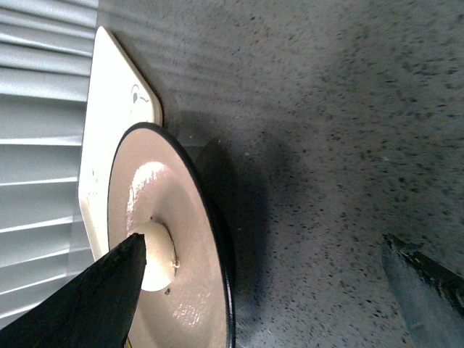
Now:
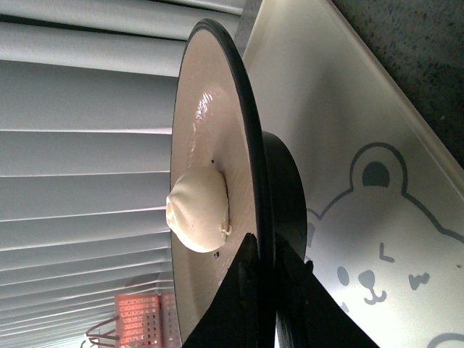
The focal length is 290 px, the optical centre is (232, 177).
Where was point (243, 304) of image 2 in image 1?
on the gripper
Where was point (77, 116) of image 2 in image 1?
out of view
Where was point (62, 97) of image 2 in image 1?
out of view
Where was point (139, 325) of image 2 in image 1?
out of view
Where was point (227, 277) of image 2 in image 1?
on the gripper
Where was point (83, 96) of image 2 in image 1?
out of view
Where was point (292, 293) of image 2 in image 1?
on the gripper
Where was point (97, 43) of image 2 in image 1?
out of view
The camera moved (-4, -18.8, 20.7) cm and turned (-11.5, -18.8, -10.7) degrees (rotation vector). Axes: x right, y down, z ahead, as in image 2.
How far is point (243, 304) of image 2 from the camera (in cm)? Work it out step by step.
Match in image 1: it moves with the camera, so can't triangulate
Depth ≈ 6.6 cm
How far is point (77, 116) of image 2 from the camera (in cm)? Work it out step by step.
Match in image 1: out of view, so can't triangulate
Depth ≈ 35.8 cm
